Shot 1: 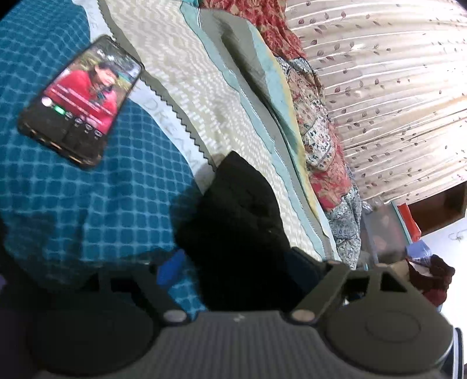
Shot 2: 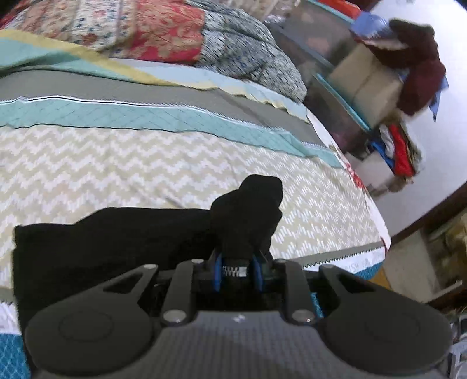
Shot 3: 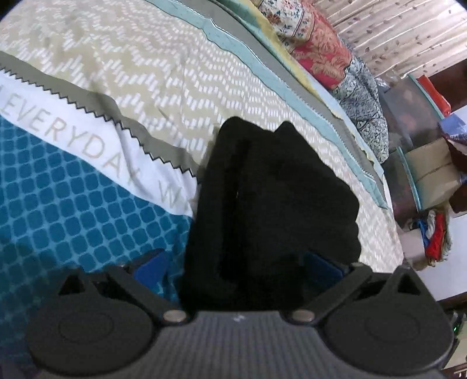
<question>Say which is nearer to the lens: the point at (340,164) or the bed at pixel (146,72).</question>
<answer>The bed at pixel (146,72)</answer>
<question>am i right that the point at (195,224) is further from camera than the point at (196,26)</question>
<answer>No</answer>
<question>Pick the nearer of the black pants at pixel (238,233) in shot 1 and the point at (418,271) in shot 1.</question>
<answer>The black pants at pixel (238,233) in shot 1</answer>
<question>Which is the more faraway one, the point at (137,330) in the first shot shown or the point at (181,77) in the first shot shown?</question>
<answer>The point at (181,77) in the first shot shown</answer>
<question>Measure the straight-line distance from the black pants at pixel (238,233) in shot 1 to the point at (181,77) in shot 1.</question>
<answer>9.7 inches</answer>
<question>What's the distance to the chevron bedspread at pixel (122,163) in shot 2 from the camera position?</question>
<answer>11.4 inches</answer>
